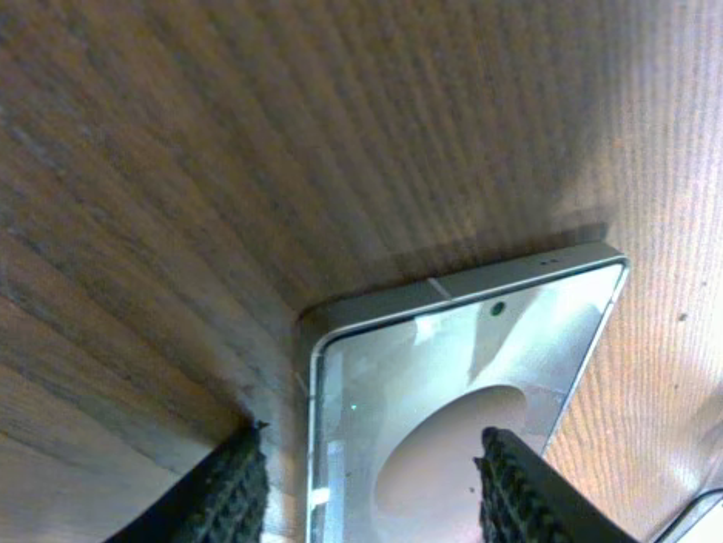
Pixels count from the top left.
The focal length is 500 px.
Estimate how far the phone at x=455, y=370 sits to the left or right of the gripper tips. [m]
right 0.016 m
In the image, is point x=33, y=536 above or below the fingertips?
below
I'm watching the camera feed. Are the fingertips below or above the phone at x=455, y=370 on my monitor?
below
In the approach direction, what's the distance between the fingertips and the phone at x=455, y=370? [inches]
0.6 in
